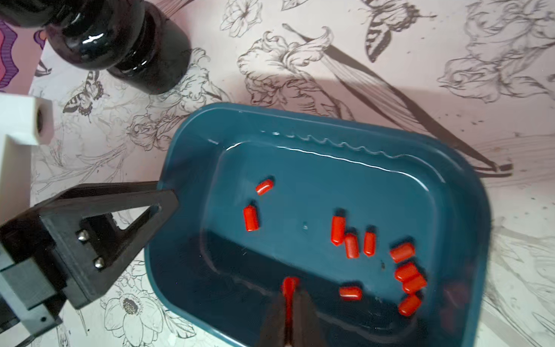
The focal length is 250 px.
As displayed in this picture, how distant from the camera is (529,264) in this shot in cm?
18.4

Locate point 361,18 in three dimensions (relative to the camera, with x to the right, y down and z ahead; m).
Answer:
(0.085, -0.147, 0.249)

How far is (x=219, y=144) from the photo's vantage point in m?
0.267

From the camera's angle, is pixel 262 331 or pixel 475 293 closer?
pixel 262 331

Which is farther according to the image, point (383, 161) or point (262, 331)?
point (383, 161)

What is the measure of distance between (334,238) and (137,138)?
274mm

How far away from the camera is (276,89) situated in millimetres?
274

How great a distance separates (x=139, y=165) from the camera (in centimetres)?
33.1

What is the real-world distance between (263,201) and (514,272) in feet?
0.693

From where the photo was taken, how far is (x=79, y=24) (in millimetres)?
228

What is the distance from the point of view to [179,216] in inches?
9.90

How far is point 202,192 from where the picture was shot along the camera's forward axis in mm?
271

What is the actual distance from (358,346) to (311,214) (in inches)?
4.15

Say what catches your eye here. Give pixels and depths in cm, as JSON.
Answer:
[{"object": "black vase", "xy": [121, 47], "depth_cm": 24.8}, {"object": "box", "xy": [458, 192], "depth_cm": 17.4}]

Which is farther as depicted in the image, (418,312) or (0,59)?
(0,59)

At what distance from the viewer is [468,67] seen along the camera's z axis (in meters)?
0.211

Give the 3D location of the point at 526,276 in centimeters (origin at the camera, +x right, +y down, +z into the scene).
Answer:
(18.6, 7.2, 18.4)

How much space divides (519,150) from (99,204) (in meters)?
0.314
